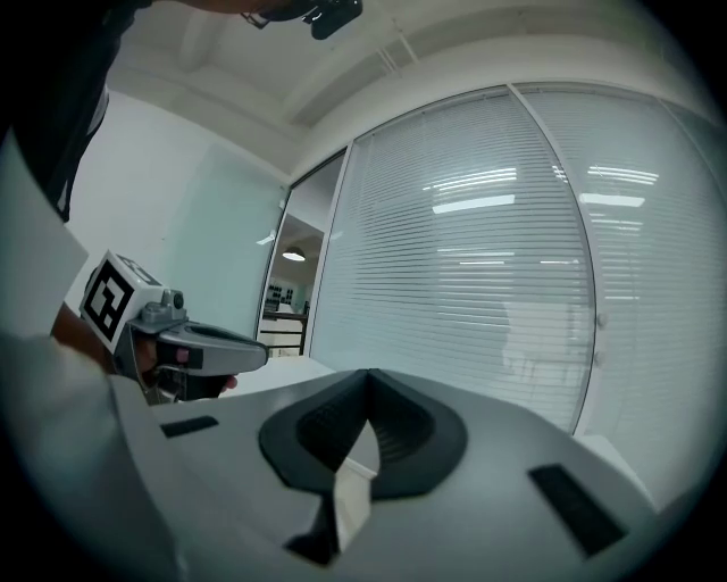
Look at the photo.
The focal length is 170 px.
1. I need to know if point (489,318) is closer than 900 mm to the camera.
yes
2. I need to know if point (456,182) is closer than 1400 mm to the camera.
yes
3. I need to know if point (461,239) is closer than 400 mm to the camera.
no
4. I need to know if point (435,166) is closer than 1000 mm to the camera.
yes
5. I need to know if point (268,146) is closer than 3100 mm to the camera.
yes
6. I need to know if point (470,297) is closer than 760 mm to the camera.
yes
